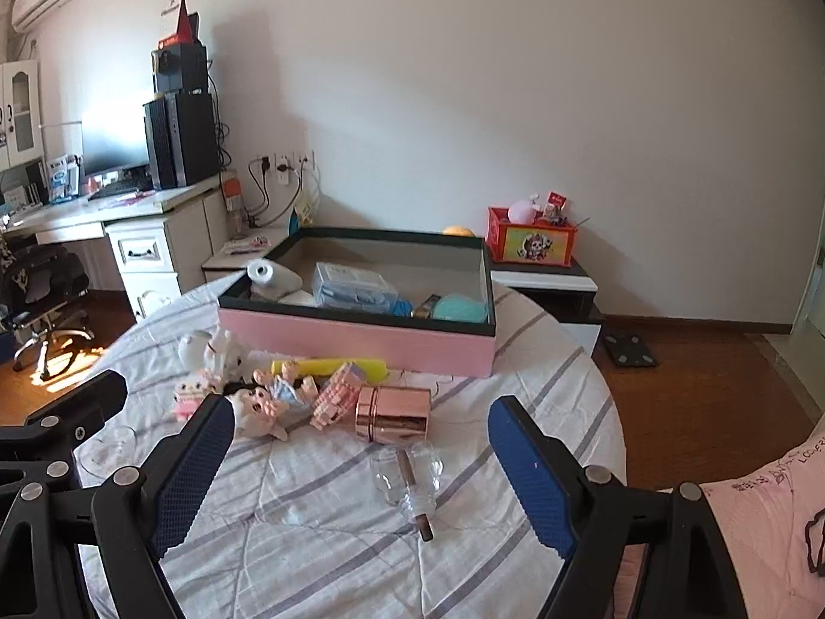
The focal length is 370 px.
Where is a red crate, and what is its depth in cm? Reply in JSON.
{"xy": [540, 242], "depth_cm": 127.1}
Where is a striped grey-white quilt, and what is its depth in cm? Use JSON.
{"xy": [293, 570], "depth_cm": 17.9}
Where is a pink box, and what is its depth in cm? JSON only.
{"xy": [420, 263], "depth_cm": 54.3}
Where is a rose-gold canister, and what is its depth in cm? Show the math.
Position in the image: (390, 415)
Edges: (355, 414), (428, 418)
Size in the image = √((428 - 355)² + (418 - 414)²) = 73 px
True size ≈ 5.2 cm
Distance = focal length · true size / size in the image = 370 · 5.2 / 73 = 26.4 cm
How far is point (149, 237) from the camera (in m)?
1.123
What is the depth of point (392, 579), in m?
0.173
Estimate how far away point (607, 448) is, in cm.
23.7
